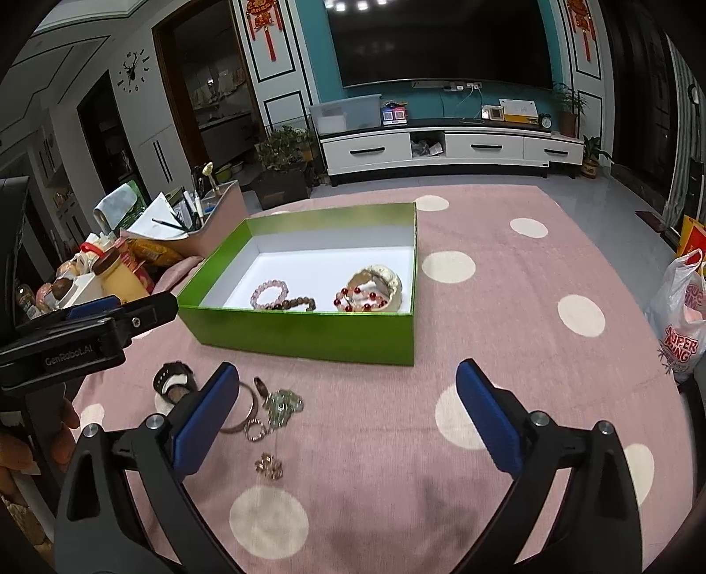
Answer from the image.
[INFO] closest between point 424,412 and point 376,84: point 424,412
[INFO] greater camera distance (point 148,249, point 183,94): point 183,94
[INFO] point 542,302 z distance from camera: 0.26 m
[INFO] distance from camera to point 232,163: 3.08 m
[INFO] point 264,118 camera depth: 1.81 m
